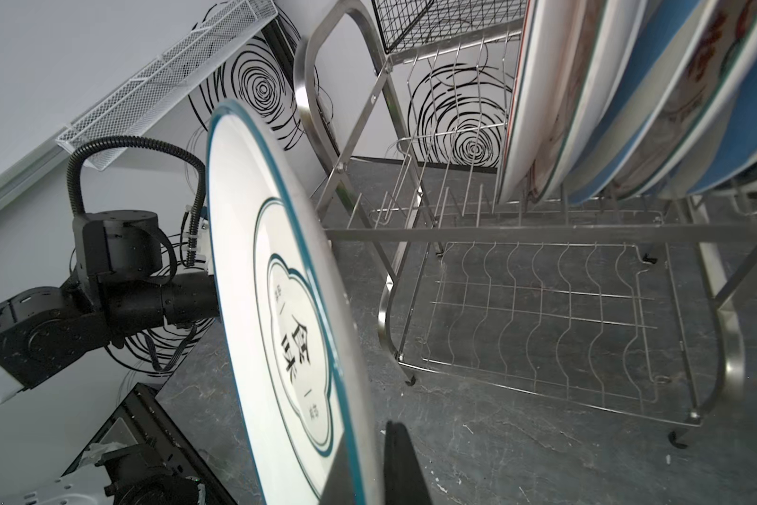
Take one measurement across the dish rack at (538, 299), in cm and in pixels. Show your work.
True size ≈ 38.4 cm
Opposite edges: (307, 134), (739, 324)
Size in pixels = √((739 − 307)² + (324 − 134)²) = 472 px
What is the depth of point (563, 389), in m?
0.41
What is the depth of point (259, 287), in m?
0.18
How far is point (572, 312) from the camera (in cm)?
45.5
